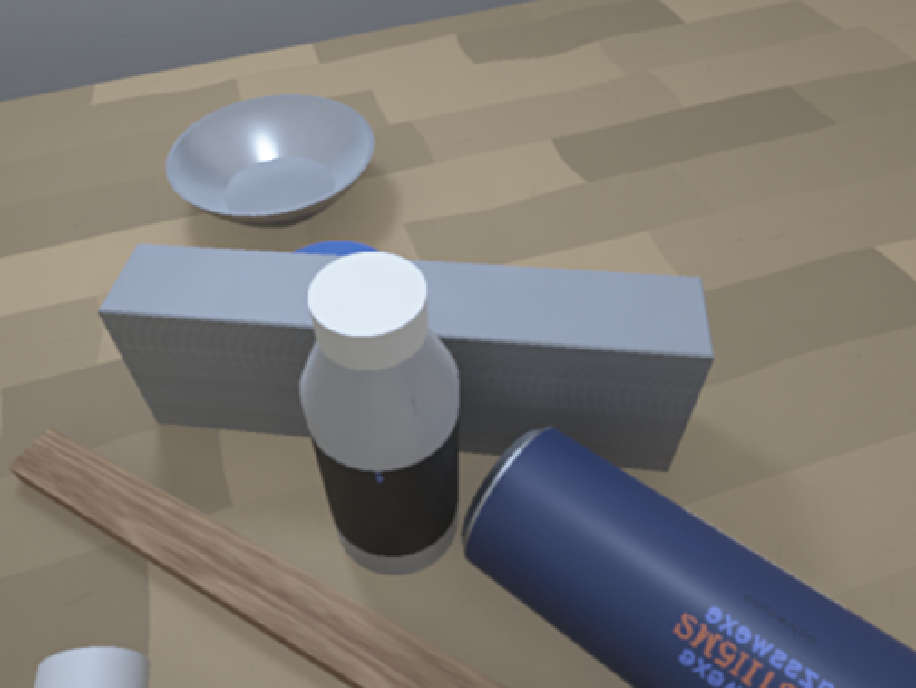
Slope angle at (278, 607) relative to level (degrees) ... 0
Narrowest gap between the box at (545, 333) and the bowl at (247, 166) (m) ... 0.06
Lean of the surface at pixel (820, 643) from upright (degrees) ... 86
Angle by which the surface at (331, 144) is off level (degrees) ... 45
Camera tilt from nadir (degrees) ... 41
